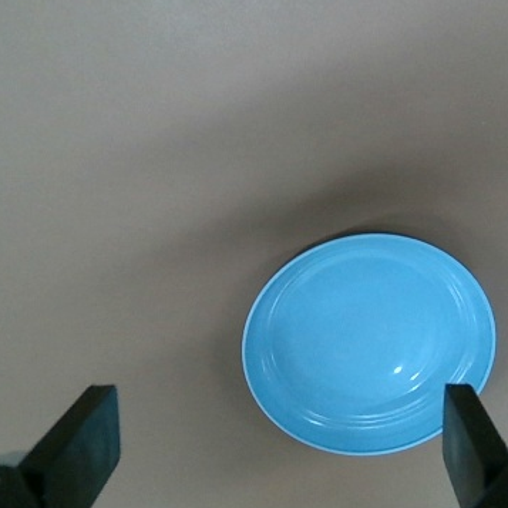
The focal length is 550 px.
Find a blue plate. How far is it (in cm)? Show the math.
Pixel: (359, 332)
Edge pixels: (283, 429), (450, 256)
Apparent size = sqrt((450 - 283)**2 + (429 - 256)**2) = 240 px
True size ~ 19.5 cm
Distance from the camera = focal length * true size / apparent size = 550 * 19.5 / 240 = 44.7 cm
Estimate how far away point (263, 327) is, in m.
0.431
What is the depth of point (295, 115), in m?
0.396
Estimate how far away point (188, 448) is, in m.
0.474
